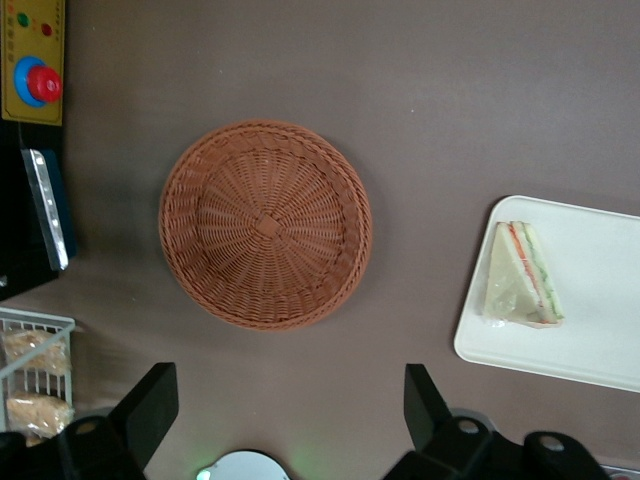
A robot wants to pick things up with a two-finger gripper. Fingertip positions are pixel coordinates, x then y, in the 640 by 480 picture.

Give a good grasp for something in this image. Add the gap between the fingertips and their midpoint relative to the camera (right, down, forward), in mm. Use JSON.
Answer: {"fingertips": [[542, 334], [556, 286]], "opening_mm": 73, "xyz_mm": [313, 90, 532]}

